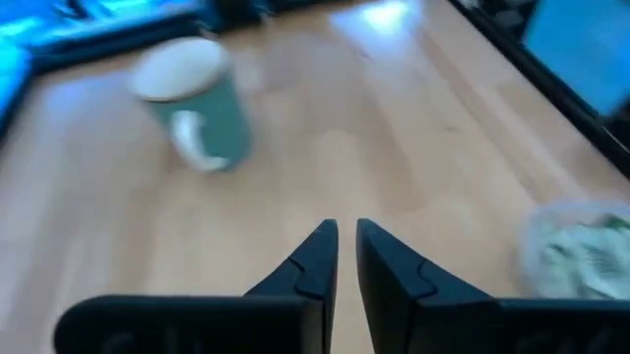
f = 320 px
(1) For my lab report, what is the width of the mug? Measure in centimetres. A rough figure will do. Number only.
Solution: 8
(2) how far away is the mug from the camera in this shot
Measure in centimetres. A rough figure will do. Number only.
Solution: 29
